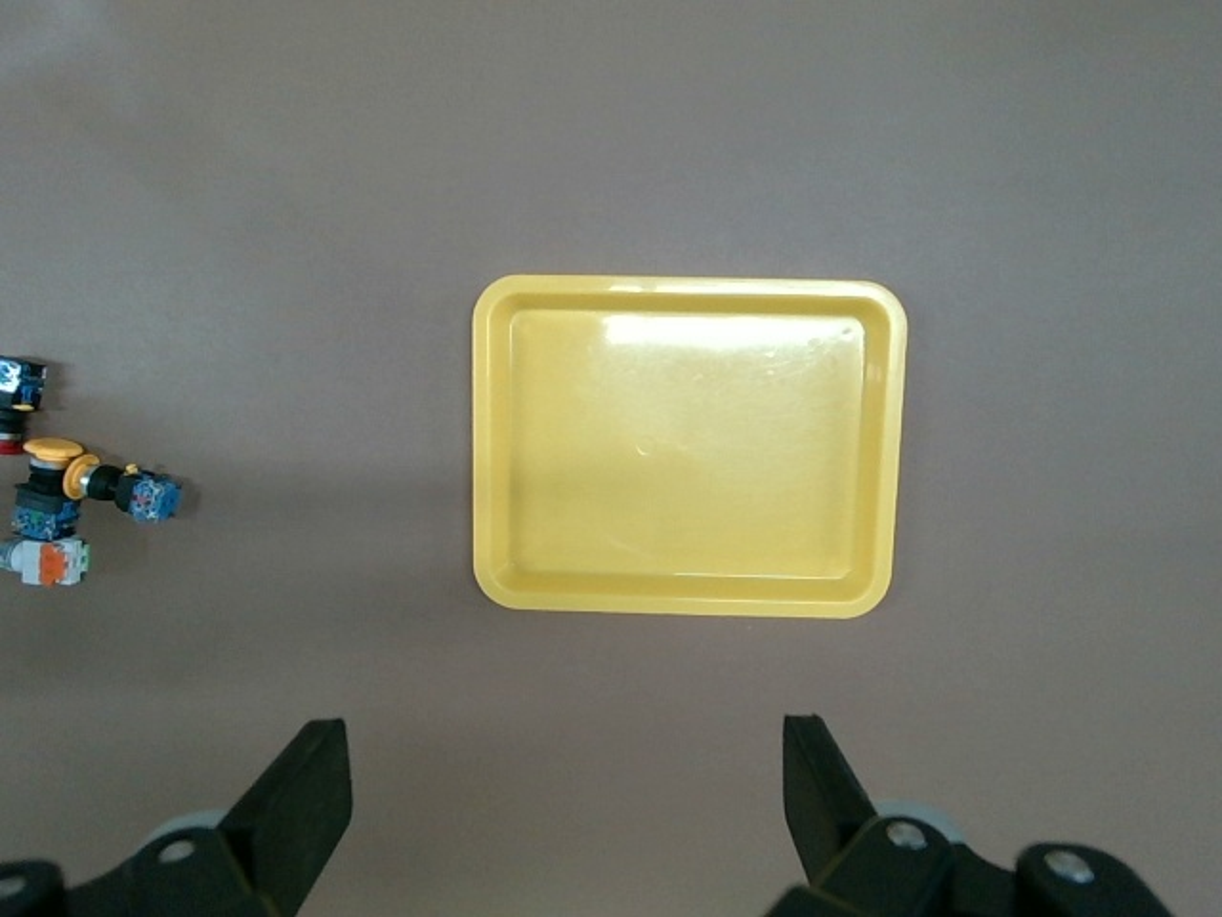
**Is the yellow tray more than 600 mm wide, edge to edge? Reply YES or NO.**
NO

